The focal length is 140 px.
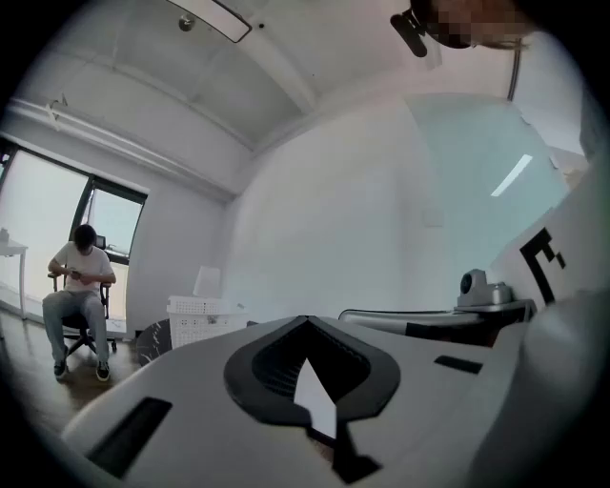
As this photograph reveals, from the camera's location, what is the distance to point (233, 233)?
1.568 metres

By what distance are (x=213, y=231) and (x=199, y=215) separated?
28.6 cm

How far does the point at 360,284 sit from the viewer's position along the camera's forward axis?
67.1 centimetres

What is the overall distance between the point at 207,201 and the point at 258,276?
1.493 meters

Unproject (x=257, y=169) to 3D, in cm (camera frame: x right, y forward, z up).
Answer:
(-59.7, 161.4, 93.6)

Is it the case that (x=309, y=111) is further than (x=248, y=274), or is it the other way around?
(x=309, y=111)

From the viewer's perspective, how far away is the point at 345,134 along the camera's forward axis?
3.067 ft

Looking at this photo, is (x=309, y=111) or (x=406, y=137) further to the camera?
(x=309, y=111)

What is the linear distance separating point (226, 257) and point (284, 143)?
1.478m

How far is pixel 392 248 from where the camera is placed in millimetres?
623

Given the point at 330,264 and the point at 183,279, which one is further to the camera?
the point at 183,279

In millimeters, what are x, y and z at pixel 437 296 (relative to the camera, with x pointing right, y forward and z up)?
(551, 463, -221)

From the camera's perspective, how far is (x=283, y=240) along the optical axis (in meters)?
1.053

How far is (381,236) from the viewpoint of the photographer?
66.3 centimetres

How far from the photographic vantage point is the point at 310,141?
1159 mm

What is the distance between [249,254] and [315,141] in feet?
3.911

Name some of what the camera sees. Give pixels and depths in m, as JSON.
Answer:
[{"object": "basket", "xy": [201, 318], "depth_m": 0.445}]

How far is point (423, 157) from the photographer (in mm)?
588
